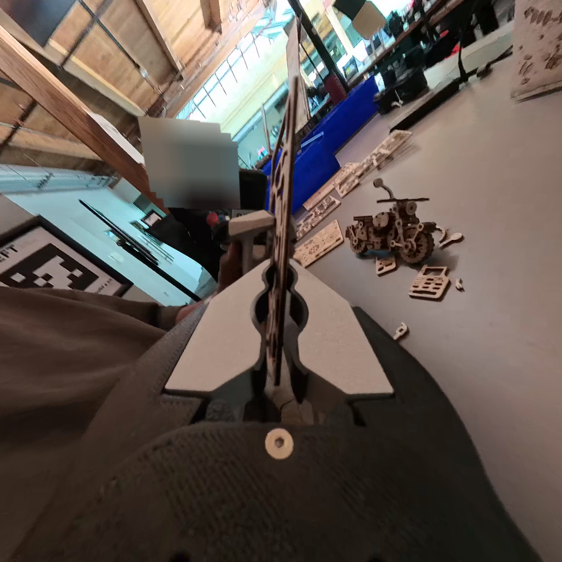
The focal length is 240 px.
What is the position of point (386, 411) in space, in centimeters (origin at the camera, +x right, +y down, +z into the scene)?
(2.7, 3.3, 6.0)

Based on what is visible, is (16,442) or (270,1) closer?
(16,442)

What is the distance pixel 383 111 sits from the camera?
73.9cm

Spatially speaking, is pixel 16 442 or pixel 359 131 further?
pixel 359 131

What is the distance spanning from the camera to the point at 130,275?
4.08m

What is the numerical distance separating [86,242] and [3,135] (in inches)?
59.84

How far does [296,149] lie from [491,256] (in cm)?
116.1

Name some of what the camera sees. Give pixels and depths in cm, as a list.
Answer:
- grey table (486,334): 15.5 cm
- blue bin (310,164): 66.4 cm
- built wooden motorcycle model (392,237): 25.5 cm

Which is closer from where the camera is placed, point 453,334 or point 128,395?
point 128,395

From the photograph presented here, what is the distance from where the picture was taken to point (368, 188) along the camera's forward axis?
448 millimetres

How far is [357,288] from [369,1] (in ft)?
9.86

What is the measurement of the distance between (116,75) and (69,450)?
19.143ft

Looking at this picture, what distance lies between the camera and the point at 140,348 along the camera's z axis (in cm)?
29.0

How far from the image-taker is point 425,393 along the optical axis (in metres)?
0.06

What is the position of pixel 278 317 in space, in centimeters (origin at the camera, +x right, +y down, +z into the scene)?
(-0.1, 1.9, 12.7)

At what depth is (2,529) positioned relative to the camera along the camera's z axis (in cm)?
13.8

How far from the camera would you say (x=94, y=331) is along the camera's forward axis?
0.28 metres

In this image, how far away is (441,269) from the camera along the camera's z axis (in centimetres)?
21.0
